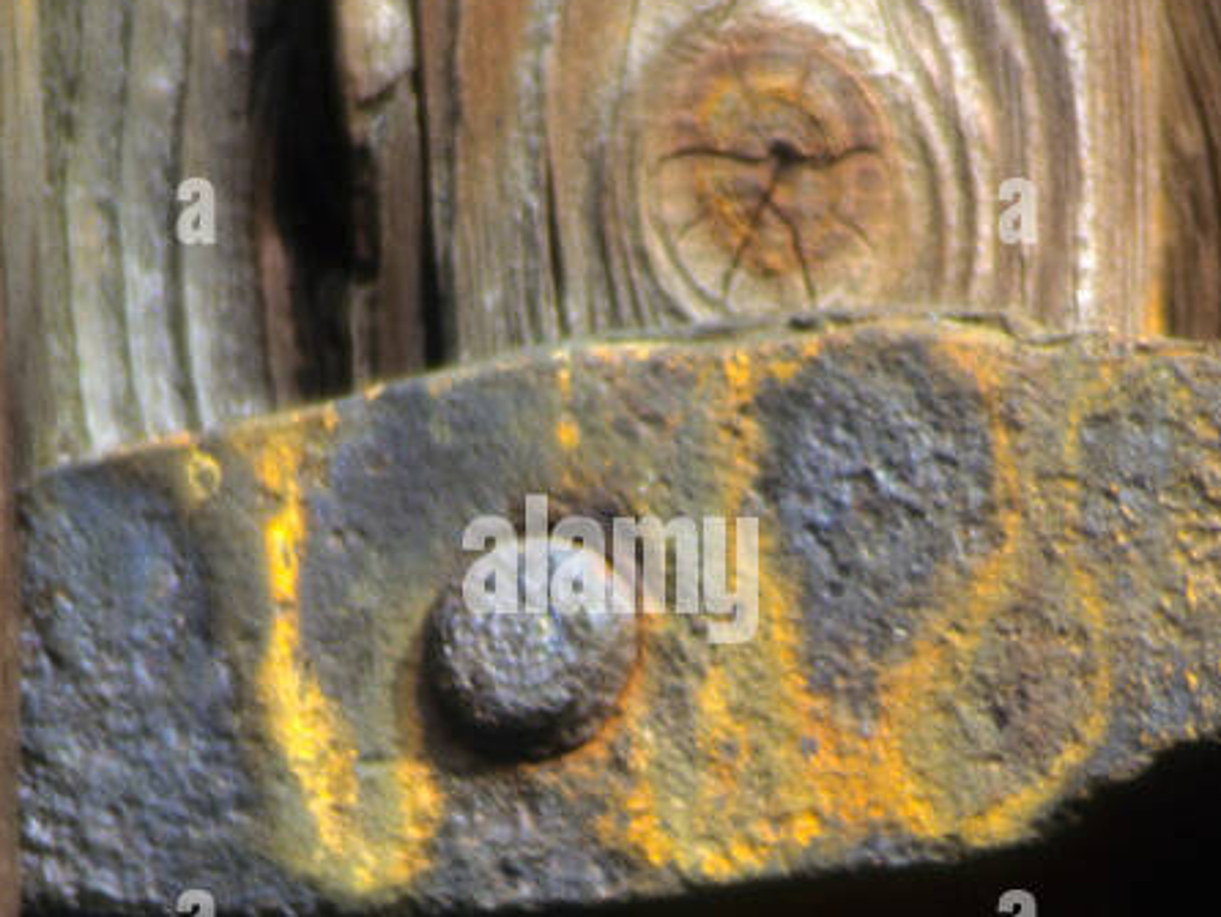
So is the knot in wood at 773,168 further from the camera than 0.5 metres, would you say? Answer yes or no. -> no
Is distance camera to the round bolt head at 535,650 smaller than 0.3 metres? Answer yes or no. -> no
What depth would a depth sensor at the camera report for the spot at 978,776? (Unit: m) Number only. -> 0.364
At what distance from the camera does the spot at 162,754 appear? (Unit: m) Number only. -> 0.376
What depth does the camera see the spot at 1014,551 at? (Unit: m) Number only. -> 0.364
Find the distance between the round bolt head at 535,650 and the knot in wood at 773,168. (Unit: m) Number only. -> 0.057
